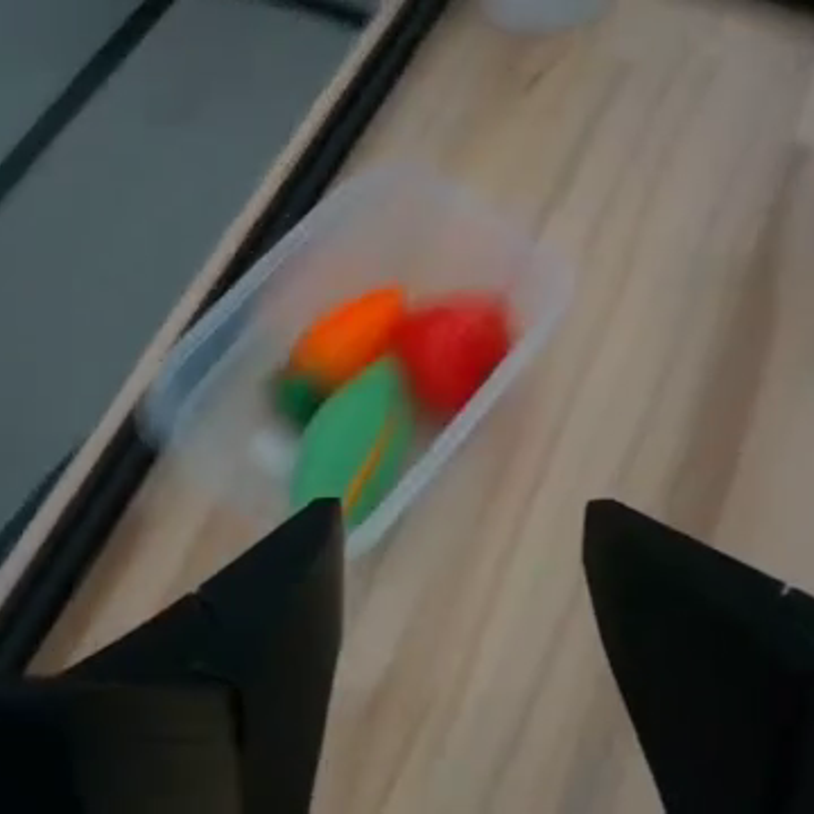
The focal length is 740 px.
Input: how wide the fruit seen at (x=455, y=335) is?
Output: 6.0 centimetres
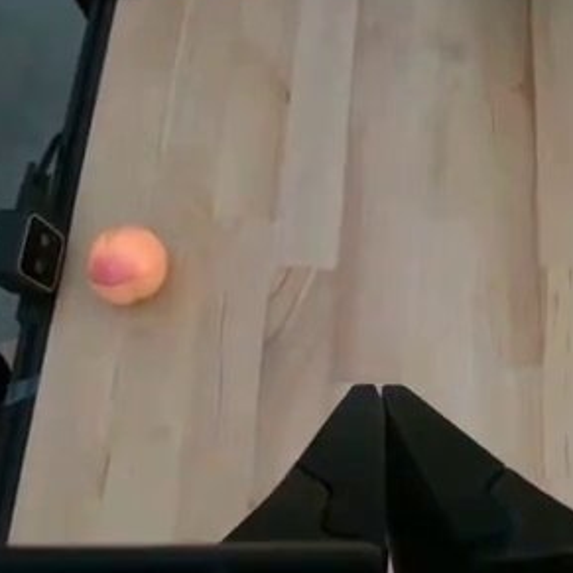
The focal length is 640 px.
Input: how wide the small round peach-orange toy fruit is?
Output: 4.9 centimetres
